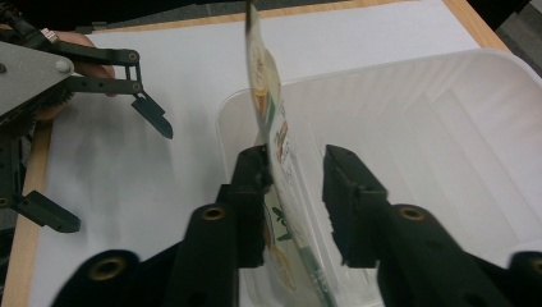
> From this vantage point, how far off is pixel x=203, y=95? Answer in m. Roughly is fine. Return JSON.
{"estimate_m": 0.30}
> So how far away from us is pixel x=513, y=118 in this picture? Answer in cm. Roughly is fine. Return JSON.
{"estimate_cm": 22}
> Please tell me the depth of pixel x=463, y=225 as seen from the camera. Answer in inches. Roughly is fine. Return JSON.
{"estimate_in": 9}
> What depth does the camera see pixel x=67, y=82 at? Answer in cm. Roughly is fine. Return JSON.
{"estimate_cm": 19}
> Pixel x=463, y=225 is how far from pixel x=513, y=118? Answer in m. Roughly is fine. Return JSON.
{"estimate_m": 0.09}
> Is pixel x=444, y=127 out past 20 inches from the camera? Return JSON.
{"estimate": false}
